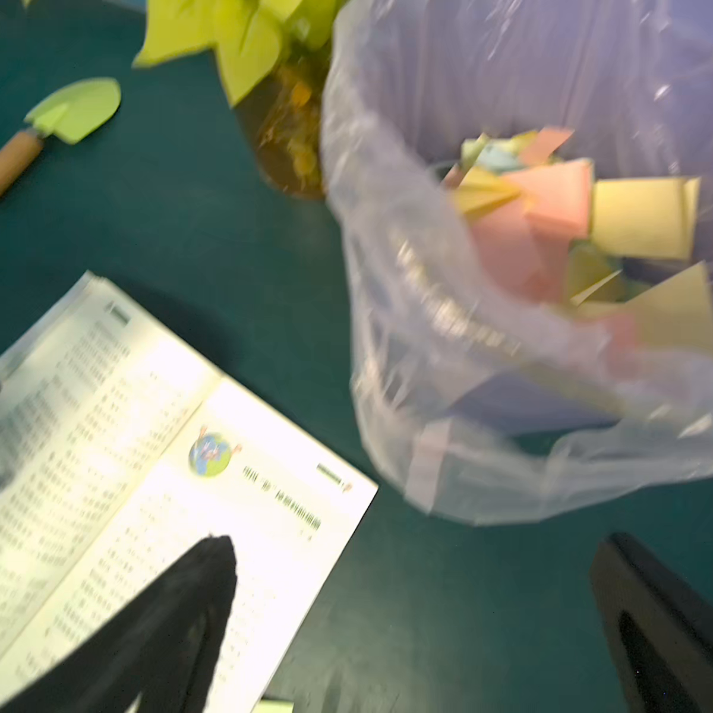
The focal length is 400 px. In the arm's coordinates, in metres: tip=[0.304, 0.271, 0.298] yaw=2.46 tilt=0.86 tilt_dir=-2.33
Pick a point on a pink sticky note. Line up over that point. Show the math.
Pink sticky note: pixel (535, 154)
Spot straight below the gripper: (379, 531)
Offset right in the image ≈ 0.105 m
Offset up in the image ≈ 0.247 m
Image right, in the arm's axes = (cos(yaw), sin(yaw)) = (cos(2.46), sin(2.46)) = (-0.777, 0.630)
Image up, in the arm's axes = (-sin(yaw), cos(yaw)) = (-0.630, -0.777)
Move = offset right × image right + offset up × image up = 0.105 × (-0.777, 0.630) + 0.247 × (-0.630, -0.777) = (-0.237, -0.126) m
Target = tip + move = (0.304, 0.271) + (-0.237, -0.126) = (0.067, 0.145) m
Distance to move = √((-0.237)² + (-0.126)²) = 0.268 m
Already lined up (within 0.02 m)? 0.268 ≥ 0.02, so no
